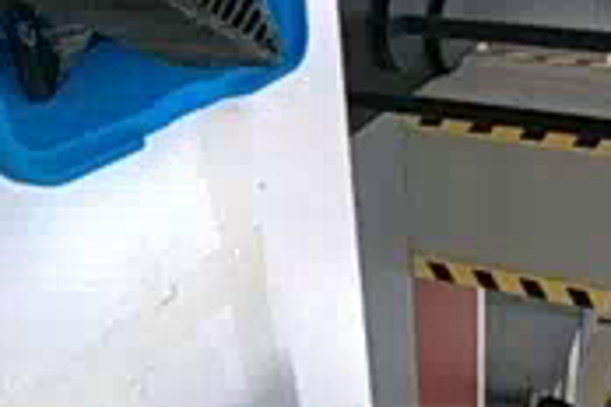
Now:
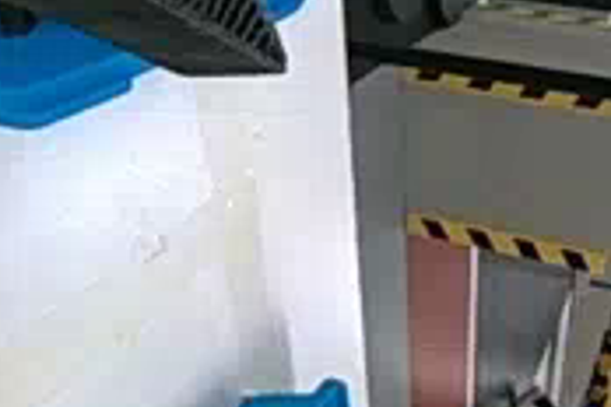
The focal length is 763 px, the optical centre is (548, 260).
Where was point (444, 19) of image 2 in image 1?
[444, 66]
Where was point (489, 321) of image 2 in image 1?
[498, 361]
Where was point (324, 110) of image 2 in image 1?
[326, 159]
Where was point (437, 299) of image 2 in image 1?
[445, 341]
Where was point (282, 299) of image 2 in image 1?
[289, 342]
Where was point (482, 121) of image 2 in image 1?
[484, 163]
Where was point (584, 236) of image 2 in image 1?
[586, 273]
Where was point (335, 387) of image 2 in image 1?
out of view
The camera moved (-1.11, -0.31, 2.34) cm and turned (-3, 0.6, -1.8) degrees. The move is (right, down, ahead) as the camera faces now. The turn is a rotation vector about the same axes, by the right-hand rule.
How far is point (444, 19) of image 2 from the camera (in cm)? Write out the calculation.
Match in image 1: (444, 66)
Lens distortion: small
Without the rotation = (444, 66) rotated by (3, -0.6, 1.8) degrees = (441, 19)
Parallax in x = 441 - 444 = -3 px, too small to triangulate
Depth: about 293.2 cm
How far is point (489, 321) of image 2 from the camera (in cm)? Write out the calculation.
Match in image 1: (498, 361)
Lens distortion: small
Without the rotation = (498, 361) rotated by (3, -0.6, 1.8) degrees = (488, 319)
Parallax in y = 319 - 321 = -2 px, too small to triangulate
Depth: about 468.6 cm
